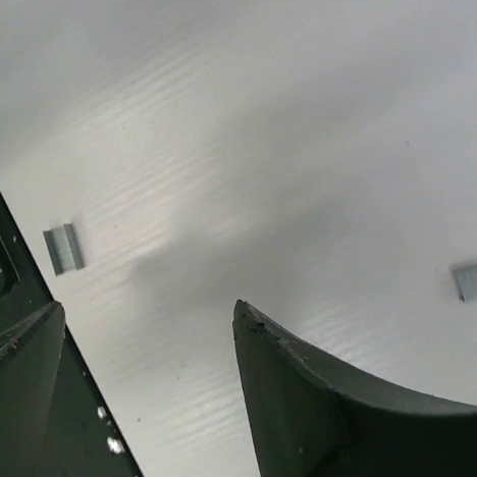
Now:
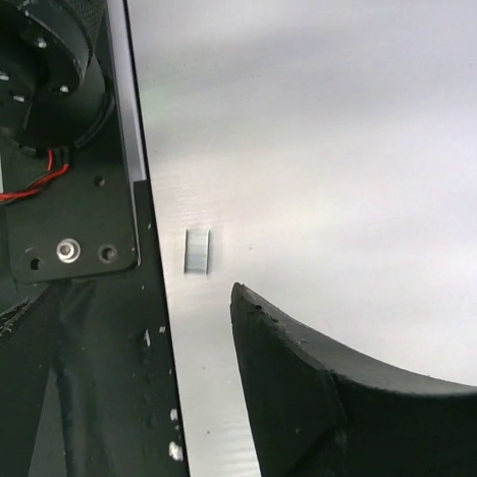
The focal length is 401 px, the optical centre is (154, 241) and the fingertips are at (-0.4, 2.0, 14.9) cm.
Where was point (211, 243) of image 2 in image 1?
[74, 235]
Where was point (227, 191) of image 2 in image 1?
[72, 172]
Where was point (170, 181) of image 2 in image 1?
[16, 185]
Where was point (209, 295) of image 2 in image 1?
[93, 288]
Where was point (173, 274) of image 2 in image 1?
[49, 279]
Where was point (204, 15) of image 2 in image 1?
out of view
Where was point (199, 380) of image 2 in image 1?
[113, 373]
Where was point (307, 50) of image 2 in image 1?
out of view
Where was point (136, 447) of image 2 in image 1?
[79, 451]
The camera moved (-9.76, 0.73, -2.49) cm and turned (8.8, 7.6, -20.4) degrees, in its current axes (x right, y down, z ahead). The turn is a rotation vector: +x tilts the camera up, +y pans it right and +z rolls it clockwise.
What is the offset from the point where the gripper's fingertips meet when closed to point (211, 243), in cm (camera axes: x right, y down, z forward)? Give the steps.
Same point in image 1: (74, 235)
Lens distortion: small
Corrected for the turn = (74, 235) rotated by (-8.8, -7.6, 20.4) degrees = (14, 258)
Shift in x = 14 - 211 = -197 px
Pixels from centre = 14 - 154 = -140 px
Depth = (focal length * move right - pixels from centre * move ahead) / shift = (401 * (-9.76) - (-140) * (-2.49)) / (-197) = (-3913.76 - 348.6) / (-197) = -4262.36 / (-197) = 21.6 cm
Right of the camera = (x - centre x) * depth / focal length = (211 - 154) * 21.6 / 401 = 3.1 cm
Down from the camera = (y - centre y) * depth / focal length = (243 - 241) * 21.6 / 401 = 0.1 cm
Offset = (right, down, depth) - fingertips = (3.1, 0.1, 21.6) - (-0.4, 2.0, 14.9) = (3.5, -1.9, 6.7) cm
If I closed now, would that point be between the fingertips? no
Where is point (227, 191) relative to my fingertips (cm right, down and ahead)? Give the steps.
Same point in image 1: (72, 172)
Lens distortion: small
Corrected for the turn = (72, 172) rotated by (-8.8, -7.6, 20.4) degrees = (37, 198)
Shift in x = 37 - 227 = -190 px
Pixels from centre = 37 - 154 = -117 px
Depth = (focal length * move right - pixels from centre * move ahead) / shift = (401 * (-9.76) - (-117) * (-2.49)) / (-190) = (-3913.76 - 291.33) / (-190) = -4205.09 / (-190) = 22.1 cm
Right of the camera = (x - centre x) * depth / focal length = (227 - 154) * 22.1 / 401 = 4.0 cm
Down from the camera = (y - centre y) * depth / focal length = (191 - 241) * 22.1 / 401 = -2.8 cm
Offset = (right, down, depth) - fingertips = (4.0, -2.8, 22.1) - (-0.4, 2.0, 14.9) = (4.4, -4.8, 7.2) cm
If I closed now, would that point be between the fingertips? no
